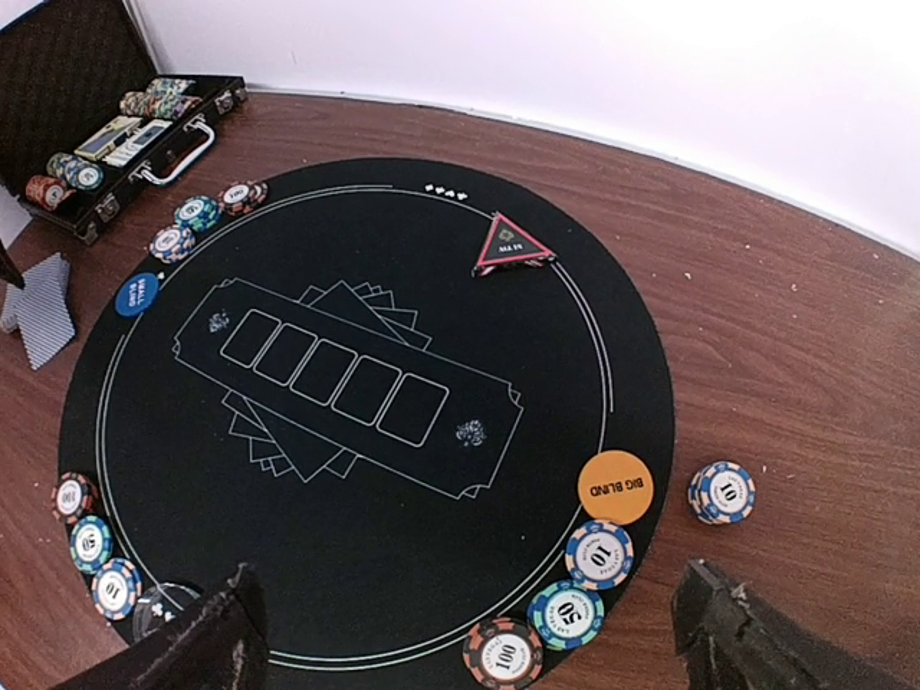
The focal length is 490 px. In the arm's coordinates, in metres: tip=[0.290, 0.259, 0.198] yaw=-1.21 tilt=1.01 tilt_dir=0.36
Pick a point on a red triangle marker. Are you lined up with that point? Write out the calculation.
Red triangle marker: at (509, 245)
Where the gripper would land if lowered vertically: (479, 621)
Error right in the image ~ 0.031 m
Error up in the image ~ 0.271 m
Image right, in the arm's axes = (cos(yaw), sin(yaw)) = (cos(-1.21), sin(-1.21)) = (0.353, -0.936)
Image up, in the arm's axes = (-sin(yaw), cos(yaw)) = (0.936, 0.353)
Move = error right * image right + error up * image up = 0.031 * (0.353, -0.936) + 0.271 * (0.936, 0.353) = (0.265, 0.067) m
New position = tip + move = (0.290, 0.259) + (0.265, 0.067) = (0.555, 0.326) m
Length of the move = sqrt(0.265**2 + 0.067**2) = 0.273 m
Lined up (within 0.02 m)? 0.273 >= 0.02, so no
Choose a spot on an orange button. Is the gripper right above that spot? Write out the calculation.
Orange button: at (614, 482)
Where the gripper would land if lowered vertically: (479, 621)
Error right in the image ~ 0.086 m
Error up in the image ~ 0.080 m
Image right, in the arm's axes = (cos(yaw), sin(yaw)) = (cos(-1.21), sin(-1.21)) = (0.353, -0.936)
Image up, in the arm's axes = (-sin(yaw), cos(yaw)) = (0.936, 0.353)
Move = error right * image right + error up * image up = 0.086 * (0.353, -0.936) + 0.080 * (0.936, 0.353) = (0.105, -0.052) m
New position = tip + move = (0.290, 0.259) + (0.105, -0.052) = (0.395, 0.207) m
Length of the move = sqrt(0.105**2 + (-0.052)**2) = 0.117 m
Lined up (within 0.02 m)? 0.117 >= 0.02, so no
